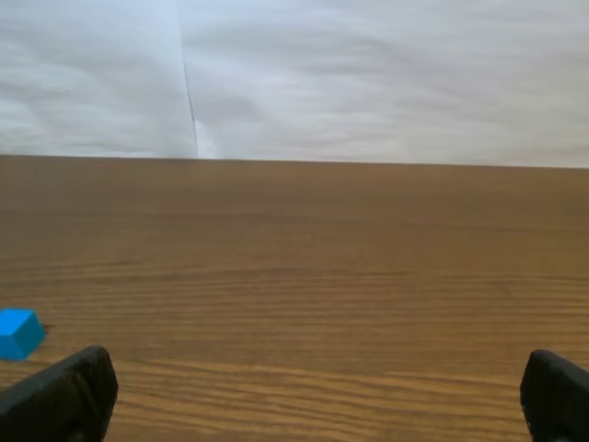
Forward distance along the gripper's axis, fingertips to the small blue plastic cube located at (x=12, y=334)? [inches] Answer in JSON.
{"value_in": 6.4}
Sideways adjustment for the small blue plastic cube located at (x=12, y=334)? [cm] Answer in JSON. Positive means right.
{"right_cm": -22.6}
